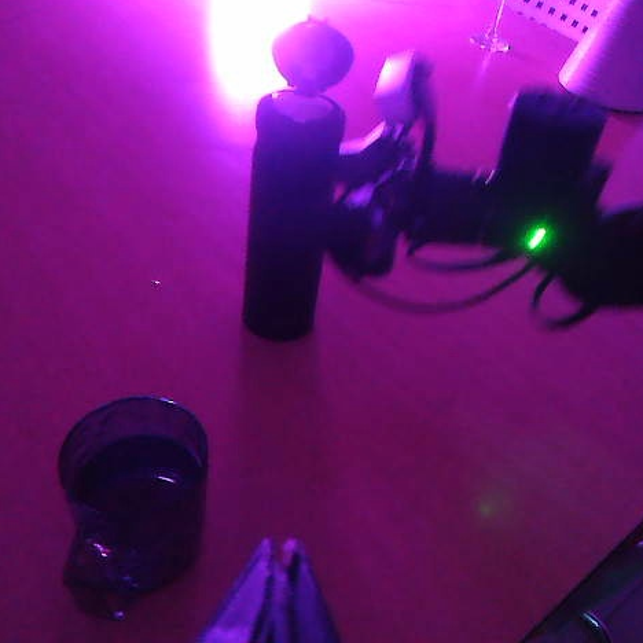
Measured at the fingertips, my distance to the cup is 13 inches.
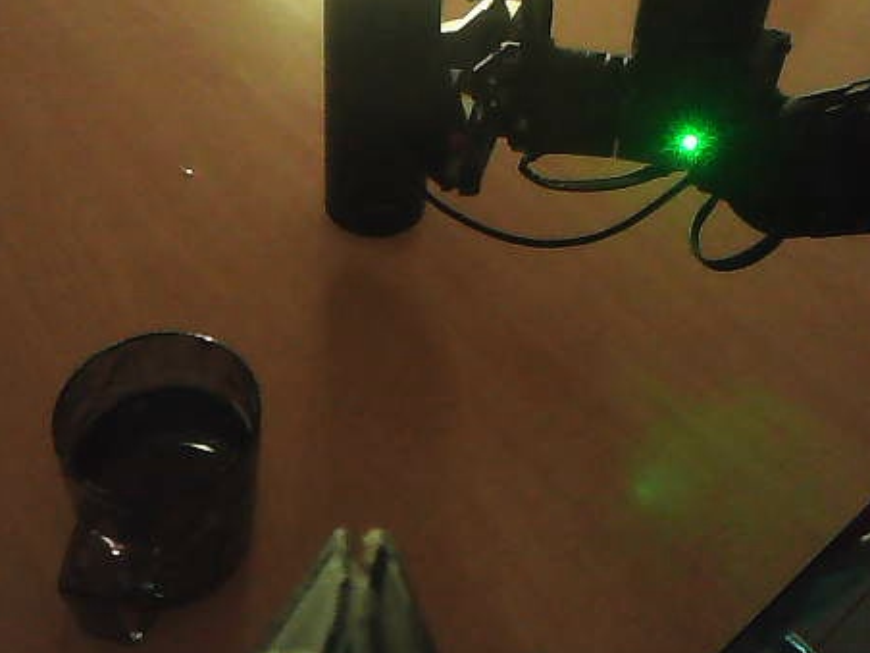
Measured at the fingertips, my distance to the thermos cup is 15 inches.
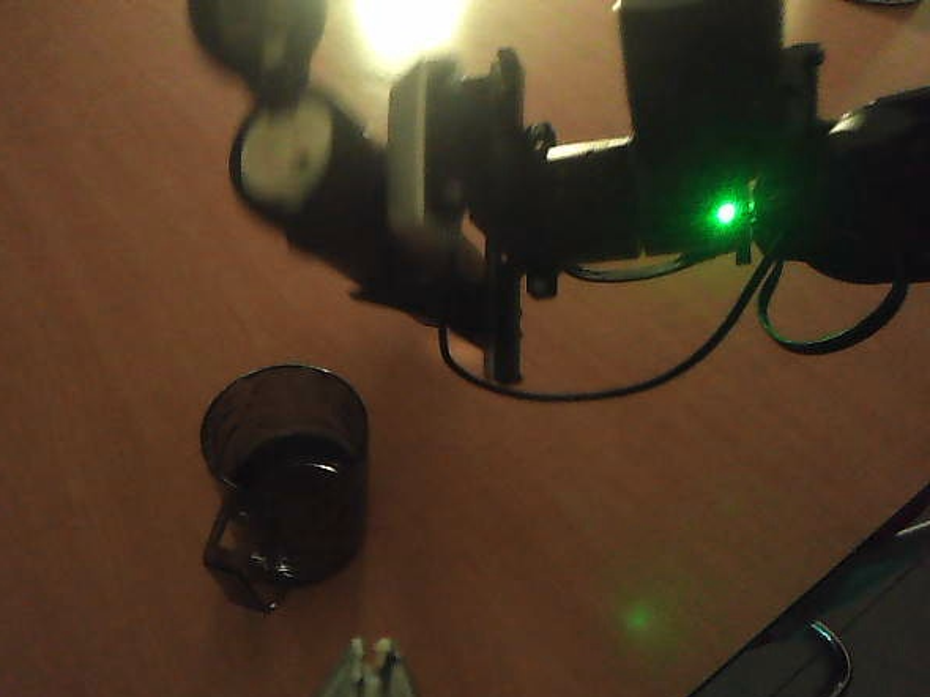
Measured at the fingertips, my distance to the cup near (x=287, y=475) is 13 inches.
